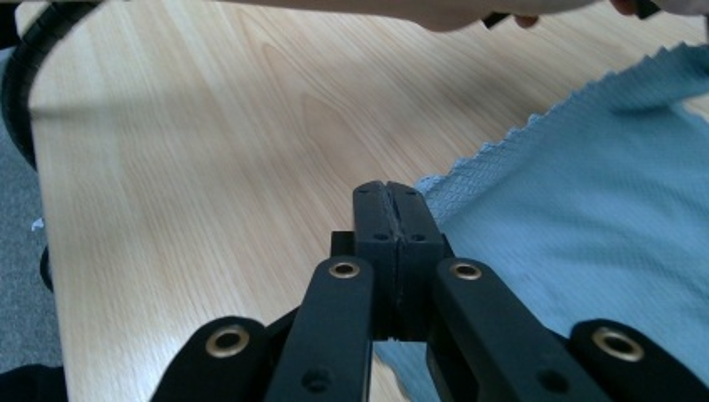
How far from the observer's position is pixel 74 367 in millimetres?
129

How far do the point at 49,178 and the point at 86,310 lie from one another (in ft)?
0.25

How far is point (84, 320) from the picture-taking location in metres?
0.14

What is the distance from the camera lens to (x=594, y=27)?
10.83 inches

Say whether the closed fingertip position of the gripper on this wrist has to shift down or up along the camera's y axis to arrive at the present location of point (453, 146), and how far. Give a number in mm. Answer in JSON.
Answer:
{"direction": "up", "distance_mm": 36}

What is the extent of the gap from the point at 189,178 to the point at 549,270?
171mm

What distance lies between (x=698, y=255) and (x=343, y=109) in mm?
183

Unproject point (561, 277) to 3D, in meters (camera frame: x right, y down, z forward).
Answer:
(0.088, 0.033, 0.154)

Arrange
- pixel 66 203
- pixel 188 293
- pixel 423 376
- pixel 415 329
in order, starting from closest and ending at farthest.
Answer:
pixel 415 329
pixel 423 376
pixel 188 293
pixel 66 203

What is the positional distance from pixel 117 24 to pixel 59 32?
7.7cm

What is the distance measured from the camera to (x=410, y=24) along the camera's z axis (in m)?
0.27

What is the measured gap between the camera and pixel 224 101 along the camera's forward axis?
210 millimetres

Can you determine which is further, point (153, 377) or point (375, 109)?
point (375, 109)

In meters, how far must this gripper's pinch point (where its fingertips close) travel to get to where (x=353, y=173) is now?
0.07

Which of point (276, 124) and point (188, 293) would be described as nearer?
point (188, 293)

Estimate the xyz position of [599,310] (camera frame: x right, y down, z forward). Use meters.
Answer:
(0.098, 0.044, 0.143)

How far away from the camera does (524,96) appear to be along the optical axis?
0.23 m

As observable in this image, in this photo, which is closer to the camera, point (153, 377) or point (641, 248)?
point (153, 377)

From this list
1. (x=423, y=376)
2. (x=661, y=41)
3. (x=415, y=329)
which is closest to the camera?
(x=415, y=329)

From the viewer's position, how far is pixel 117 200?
0.554 feet

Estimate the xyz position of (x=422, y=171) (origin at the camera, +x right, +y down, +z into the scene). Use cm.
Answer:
(3.5, -1.5, 18.6)

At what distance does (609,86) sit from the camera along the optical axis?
0.21 meters

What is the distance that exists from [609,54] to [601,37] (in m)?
0.02

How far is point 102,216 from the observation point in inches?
6.44

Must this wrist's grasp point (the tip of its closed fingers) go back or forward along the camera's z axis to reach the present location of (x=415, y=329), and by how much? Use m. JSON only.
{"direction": "back", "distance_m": 0.035}

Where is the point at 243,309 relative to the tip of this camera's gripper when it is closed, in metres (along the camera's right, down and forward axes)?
(-0.052, 0.036, 0.031)

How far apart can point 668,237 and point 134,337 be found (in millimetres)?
229
